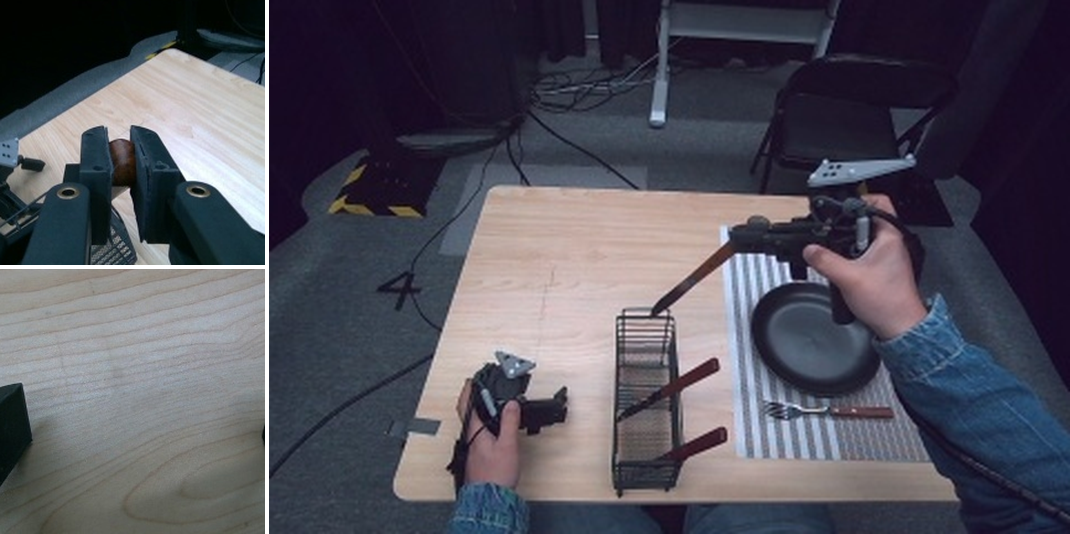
Estimate how far the surface at column 35, row 122 lies from the knife handle at column 123, row 161 in the physical scene.
The distance from the knife handle at column 123, row 161 to the surface at column 35, row 122 is 148.6 cm.
the camera and the knife handle at column 123, row 161 more than 6 cm apart? Reply YES or NO.
YES
Between the surface at column 130, row 101 and the surface at column 50, row 95, which is at greater depth?
From the camera's viewpoint, the farther of the surface at column 130, row 101 and the surface at column 50, row 95 is the surface at column 50, row 95.
Which lies at a shorter distance from the camera: the surface at column 76, row 144 or the surface at column 251, row 0?
Of the surface at column 76, row 144 and the surface at column 251, row 0, the shallower in depth is the surface at column 76, row 144.
Identify the one closer to the camera: the surface at column 251, row 202 or the surface at column 35, row 122.
Of the surface at column 251, row 202 and the surface at column 35, row 122, nearest the camera position is the surface at column 251, row 202.
